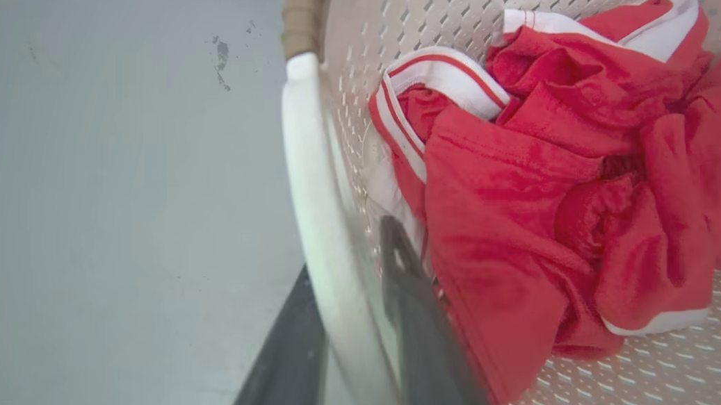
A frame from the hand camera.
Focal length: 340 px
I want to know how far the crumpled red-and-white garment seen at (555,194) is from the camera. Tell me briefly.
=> I'd say 7.0 inches.
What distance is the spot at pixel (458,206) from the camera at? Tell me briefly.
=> Depth: 6.7 inches.
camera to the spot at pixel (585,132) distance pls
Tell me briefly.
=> 6.6 inches.
